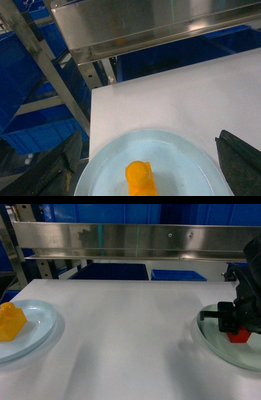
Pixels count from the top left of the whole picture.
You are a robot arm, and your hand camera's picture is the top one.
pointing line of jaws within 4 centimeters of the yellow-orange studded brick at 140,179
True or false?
False.
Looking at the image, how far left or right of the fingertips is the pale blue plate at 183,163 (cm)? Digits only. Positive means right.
6
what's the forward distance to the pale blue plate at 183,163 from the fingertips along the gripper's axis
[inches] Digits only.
3
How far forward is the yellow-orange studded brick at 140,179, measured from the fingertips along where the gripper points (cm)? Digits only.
3
